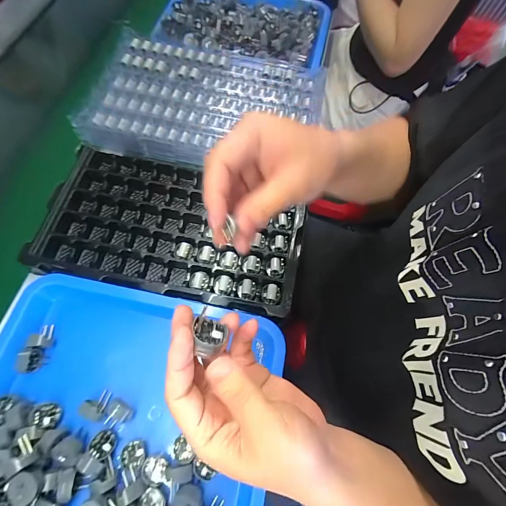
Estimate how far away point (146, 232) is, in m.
0.39
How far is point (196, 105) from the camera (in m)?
0.45
